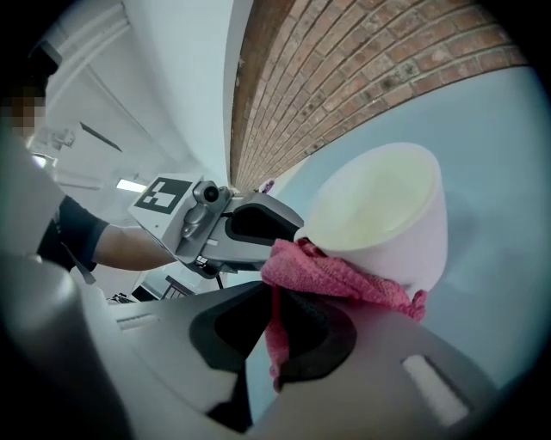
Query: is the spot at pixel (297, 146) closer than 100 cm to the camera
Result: yes
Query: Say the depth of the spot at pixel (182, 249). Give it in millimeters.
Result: 124
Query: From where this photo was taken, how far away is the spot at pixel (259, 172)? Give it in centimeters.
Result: 135.5
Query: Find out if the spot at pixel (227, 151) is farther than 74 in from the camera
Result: no
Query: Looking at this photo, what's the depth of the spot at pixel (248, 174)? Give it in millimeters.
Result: 1664
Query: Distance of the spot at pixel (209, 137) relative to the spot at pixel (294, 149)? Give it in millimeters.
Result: 872
